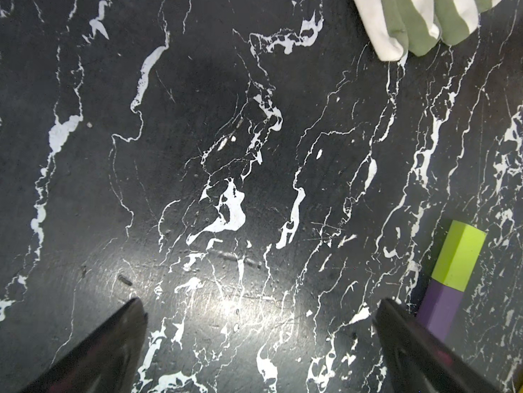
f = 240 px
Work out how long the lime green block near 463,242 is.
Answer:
0.059 m
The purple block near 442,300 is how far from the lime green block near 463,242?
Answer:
0.057 m
